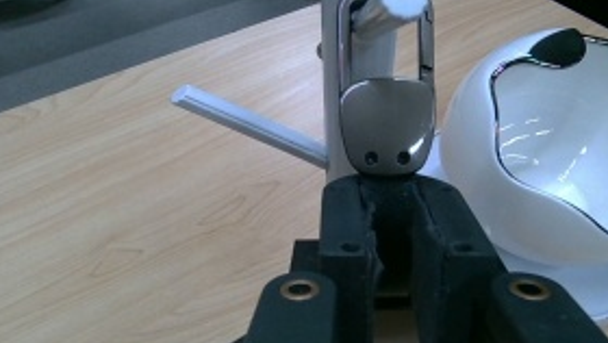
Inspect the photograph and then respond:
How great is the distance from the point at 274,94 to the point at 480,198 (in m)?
0.22

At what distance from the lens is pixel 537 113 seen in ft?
0.96

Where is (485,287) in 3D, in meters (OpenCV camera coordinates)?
(0.030, 0.019, 0.076)

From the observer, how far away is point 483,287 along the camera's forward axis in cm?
7.6

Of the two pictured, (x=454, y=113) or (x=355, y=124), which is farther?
(x=454, y=113)

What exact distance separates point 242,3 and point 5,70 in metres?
0.74

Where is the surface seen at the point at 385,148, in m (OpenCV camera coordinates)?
(0.020, -0.005, 0.112)

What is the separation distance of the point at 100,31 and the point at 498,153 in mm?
1580

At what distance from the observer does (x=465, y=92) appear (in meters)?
0.25

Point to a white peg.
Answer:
(398, 1)

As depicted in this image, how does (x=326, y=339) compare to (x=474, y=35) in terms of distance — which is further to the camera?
(x=474, y=35)

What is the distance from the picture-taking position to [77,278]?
28.7 cm

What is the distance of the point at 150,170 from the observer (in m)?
0.34

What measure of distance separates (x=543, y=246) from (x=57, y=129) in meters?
0.35

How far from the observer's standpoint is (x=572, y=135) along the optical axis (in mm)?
295

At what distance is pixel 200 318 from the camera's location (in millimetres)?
267

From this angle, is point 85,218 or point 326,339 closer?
point 326,339

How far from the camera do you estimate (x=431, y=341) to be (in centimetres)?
8.2

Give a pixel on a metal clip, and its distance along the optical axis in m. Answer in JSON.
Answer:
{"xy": [387, 100], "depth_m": 0.107}
